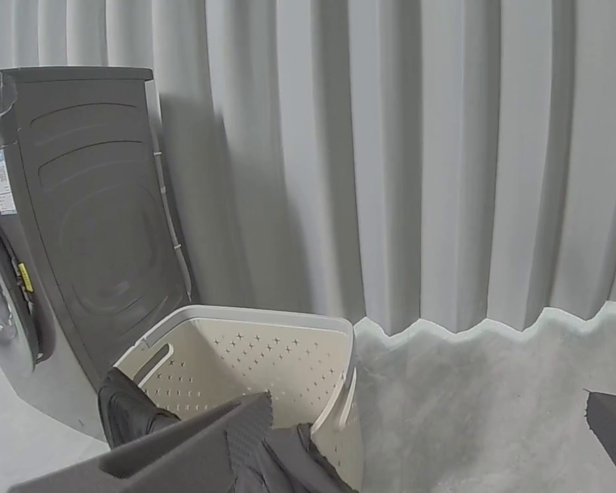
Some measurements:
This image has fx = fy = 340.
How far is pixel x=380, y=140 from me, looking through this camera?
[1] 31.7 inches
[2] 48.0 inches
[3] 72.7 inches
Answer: 1
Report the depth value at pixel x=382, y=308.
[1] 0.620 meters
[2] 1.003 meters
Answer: 2
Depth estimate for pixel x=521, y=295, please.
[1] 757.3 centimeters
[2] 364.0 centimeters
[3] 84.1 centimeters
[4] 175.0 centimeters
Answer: 3
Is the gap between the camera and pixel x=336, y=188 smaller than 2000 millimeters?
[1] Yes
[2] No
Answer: 1
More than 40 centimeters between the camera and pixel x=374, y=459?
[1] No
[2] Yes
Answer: 2
